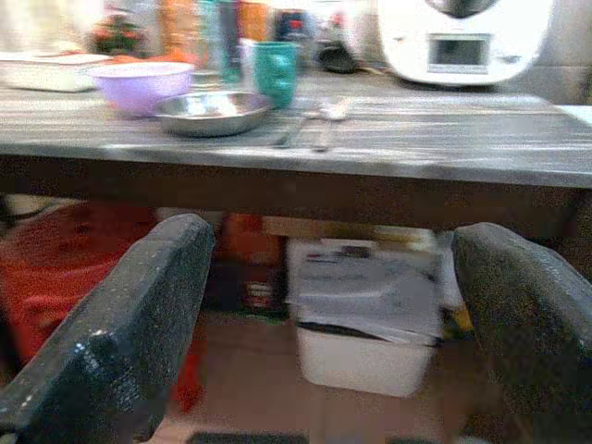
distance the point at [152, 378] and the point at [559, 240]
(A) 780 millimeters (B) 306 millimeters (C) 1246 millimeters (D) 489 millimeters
D
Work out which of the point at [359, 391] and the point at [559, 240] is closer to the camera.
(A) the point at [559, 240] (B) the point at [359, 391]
A
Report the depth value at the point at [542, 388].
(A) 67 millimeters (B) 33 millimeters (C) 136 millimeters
A
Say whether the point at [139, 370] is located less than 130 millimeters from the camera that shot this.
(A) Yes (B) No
A
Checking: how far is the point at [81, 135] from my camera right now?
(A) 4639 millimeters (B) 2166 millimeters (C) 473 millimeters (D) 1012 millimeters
C
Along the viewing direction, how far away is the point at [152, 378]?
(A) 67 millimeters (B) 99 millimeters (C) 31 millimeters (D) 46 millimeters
A
